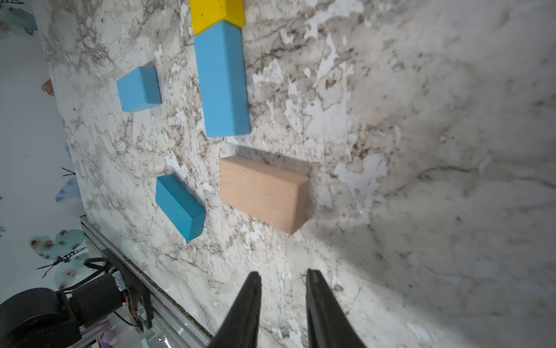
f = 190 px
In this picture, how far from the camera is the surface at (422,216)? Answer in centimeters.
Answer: approx. 8.4 centimeters
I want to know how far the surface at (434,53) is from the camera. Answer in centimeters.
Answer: approx. 7.1 centimeters
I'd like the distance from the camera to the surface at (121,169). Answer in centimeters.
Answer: approx. 28.5 centimeters
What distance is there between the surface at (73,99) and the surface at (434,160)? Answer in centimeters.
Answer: approx. 53.2 centimeters
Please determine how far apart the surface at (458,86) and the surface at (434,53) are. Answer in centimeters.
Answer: approx. 1.4 centimeters
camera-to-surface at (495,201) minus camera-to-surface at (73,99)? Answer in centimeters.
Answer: approx. -28.4 centimeters
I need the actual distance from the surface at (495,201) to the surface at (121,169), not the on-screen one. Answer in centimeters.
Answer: approx. 37.7 centimeters
